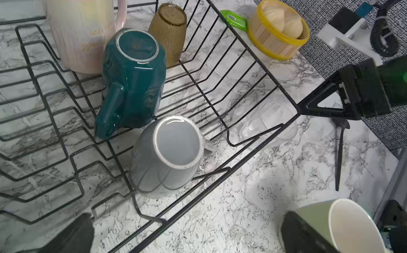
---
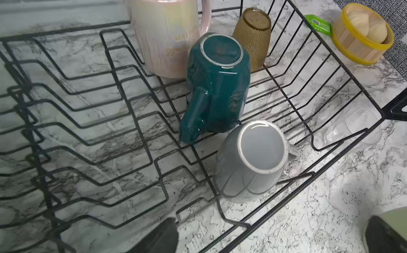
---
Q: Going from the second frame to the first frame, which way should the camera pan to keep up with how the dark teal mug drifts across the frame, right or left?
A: left
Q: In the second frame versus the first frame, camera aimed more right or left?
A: left
